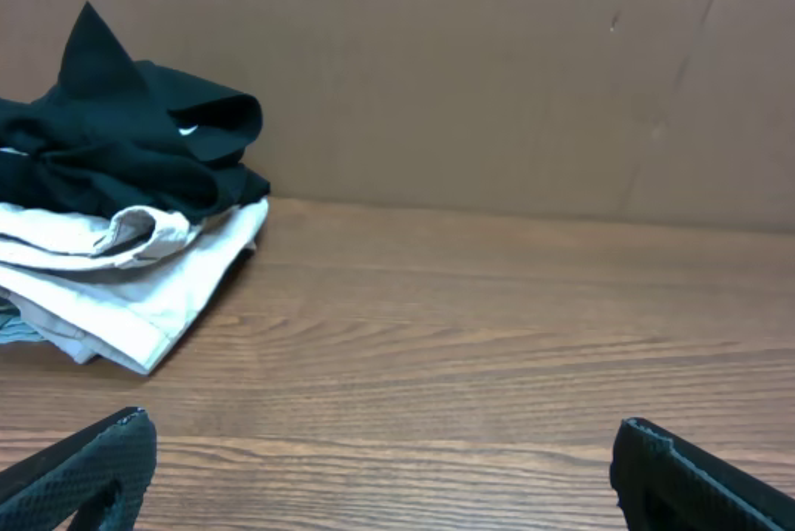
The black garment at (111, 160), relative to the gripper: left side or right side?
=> Confirmed: left.
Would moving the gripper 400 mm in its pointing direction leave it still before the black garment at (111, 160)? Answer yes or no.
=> No.
